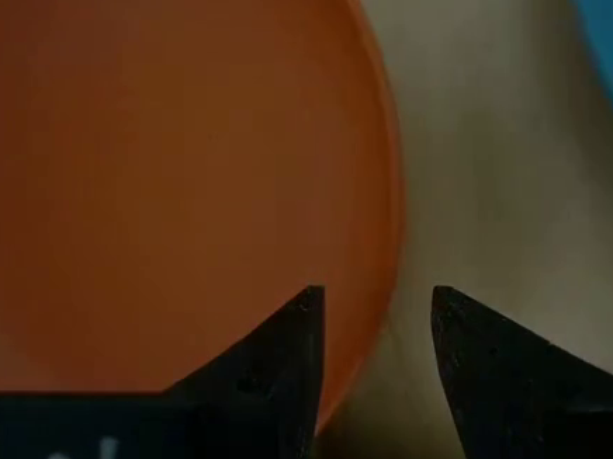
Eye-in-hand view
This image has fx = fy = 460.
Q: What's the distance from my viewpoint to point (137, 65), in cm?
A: 15.2
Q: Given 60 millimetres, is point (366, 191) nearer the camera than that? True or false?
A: false
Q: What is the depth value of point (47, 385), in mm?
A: 173
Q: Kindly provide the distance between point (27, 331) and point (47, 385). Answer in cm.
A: 2.1
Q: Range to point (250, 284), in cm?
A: 14.8
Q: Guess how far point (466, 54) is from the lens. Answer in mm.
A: 125
